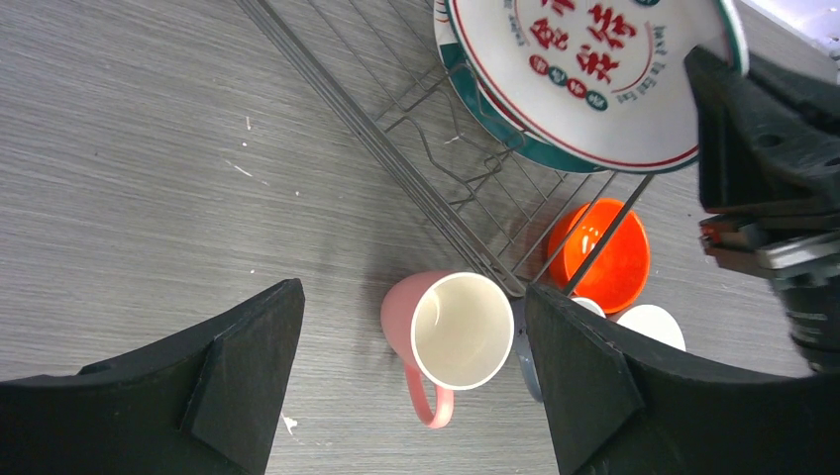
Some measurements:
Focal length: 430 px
Suppose the orange-red bowl at column 613, row 281 gets nudged to the left in the picture; would it end up more centred?
Yes.

Is the claim 'the orange-red bowl at column 613, row 281 is not on the left side of the photo' correct?
Yes.

